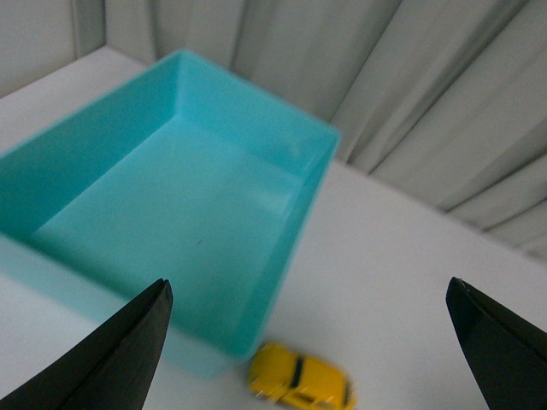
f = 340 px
Depth-wise, which is further back, the surface at column 469, row 127 or the yellow beetle toy at column 301, row 387?
Answer: the surface at column 469, row 127
From this vantage point, how far off is the surface at column 190, row 161 in centimetres?
Answer: 46.5 centimetres
Out of the surface at column 294, row 178 and the surface at column 160, row 260, which one is the farther away?
Answer: the surface at column 294, row 178
